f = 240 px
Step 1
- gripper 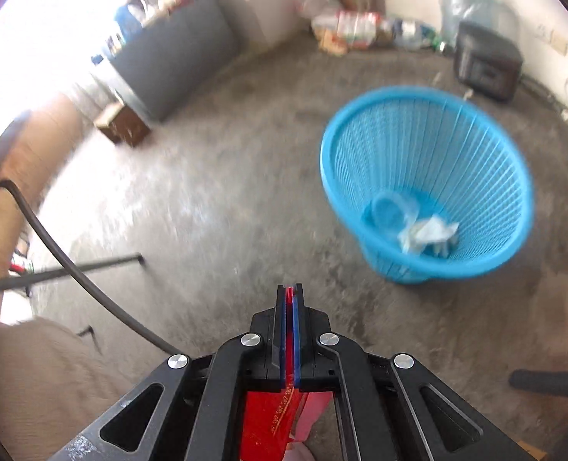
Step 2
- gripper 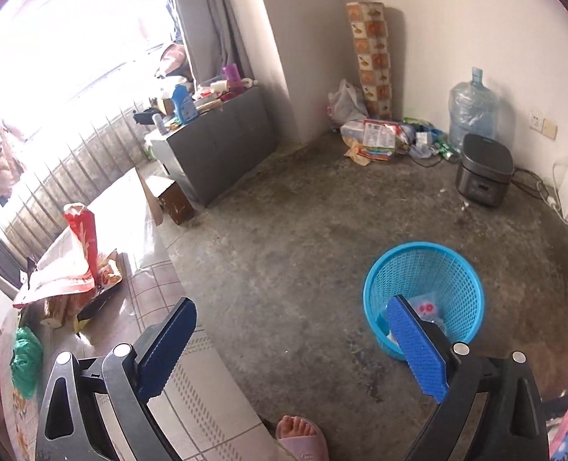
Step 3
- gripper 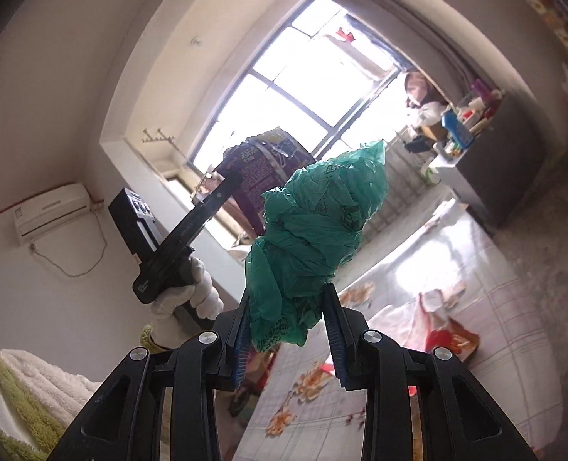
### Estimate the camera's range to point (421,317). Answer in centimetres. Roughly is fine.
31 cm

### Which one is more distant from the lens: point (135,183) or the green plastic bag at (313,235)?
point (135,183)

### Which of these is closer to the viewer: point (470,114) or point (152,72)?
point (470,114)

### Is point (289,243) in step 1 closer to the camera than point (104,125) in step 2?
yes

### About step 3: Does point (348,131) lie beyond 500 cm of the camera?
no

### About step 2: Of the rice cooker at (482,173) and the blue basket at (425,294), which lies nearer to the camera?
the blue basket

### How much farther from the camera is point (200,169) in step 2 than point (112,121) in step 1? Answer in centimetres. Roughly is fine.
35 cm

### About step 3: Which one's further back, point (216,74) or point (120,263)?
point (216,74)

